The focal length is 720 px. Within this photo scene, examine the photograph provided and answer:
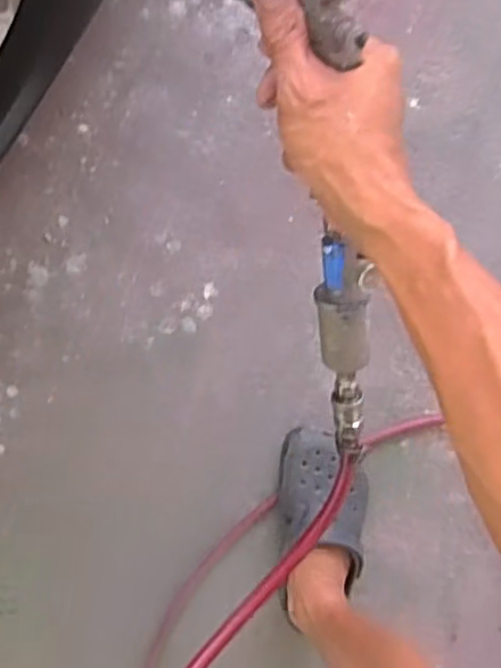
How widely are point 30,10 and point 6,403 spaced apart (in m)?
0.488

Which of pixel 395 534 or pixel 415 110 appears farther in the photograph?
pixel 395 534

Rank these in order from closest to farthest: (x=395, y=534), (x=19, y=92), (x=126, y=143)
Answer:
(x=19, y=92)
(x=126, y=143)
(x=395, y=534)

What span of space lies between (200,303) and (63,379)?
20.0cm

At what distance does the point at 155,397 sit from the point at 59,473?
0.536 feet

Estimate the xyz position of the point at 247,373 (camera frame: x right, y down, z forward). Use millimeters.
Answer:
(-5, 50, 928)

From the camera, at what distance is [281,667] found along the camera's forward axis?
103.2 cm

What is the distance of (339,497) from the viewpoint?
577mm

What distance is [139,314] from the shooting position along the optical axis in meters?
0.900

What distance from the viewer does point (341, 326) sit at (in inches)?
19.13

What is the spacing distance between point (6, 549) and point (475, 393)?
0.810 metres

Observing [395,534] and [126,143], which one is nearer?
[126,143]

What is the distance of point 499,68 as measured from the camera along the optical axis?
0.877m

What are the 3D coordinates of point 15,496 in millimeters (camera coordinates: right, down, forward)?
(-310, 212, 946)

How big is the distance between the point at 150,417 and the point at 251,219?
0.283 meters

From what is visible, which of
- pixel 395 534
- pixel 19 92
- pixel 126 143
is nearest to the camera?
pixel 19 92

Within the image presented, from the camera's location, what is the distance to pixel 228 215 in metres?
0.889

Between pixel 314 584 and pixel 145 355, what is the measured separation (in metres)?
0.343

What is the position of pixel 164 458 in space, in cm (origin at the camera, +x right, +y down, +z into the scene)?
(-11.3, 15.9, 93.8)

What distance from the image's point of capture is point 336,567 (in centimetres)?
91.1

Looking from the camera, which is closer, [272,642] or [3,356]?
[3,356]

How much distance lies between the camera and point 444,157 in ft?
2.912

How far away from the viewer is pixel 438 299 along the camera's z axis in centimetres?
34.7
